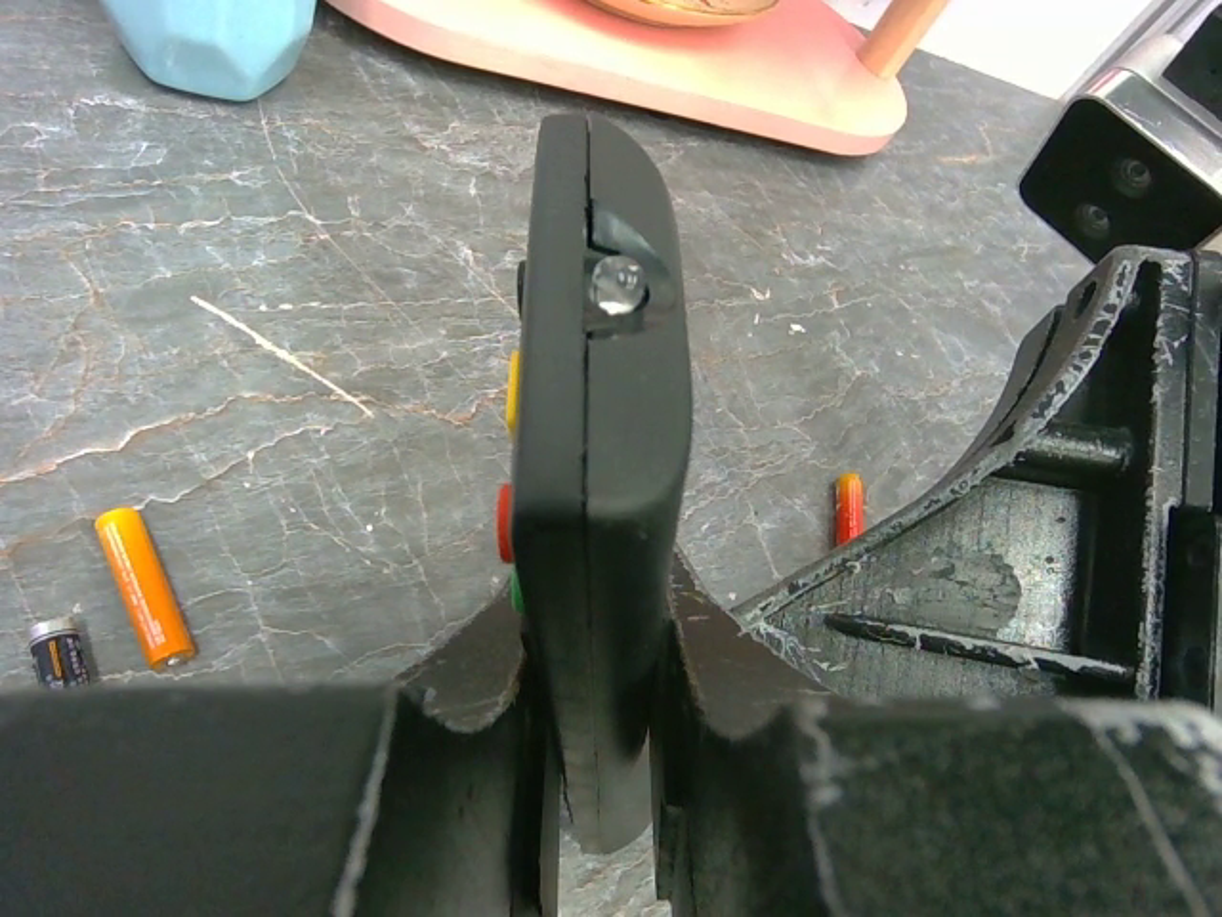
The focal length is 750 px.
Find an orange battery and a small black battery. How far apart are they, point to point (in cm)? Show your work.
Orange battery: pixel (142, 581), depth: about 18.5 cm
Small black battery: pixel (58, 648), depth: about 17.1 cm
Offset across the image: about 1.7 cm
Depth offset = 18.5 - 17.1 = 1.4 cm
Distance = sqrt(offset across the image^2 + depth offset^2) = sqrt(1.7^2 + 1.4^2) = 2.2 cm
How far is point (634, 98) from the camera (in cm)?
38.2
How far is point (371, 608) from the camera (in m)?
0.213
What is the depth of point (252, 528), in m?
0.212
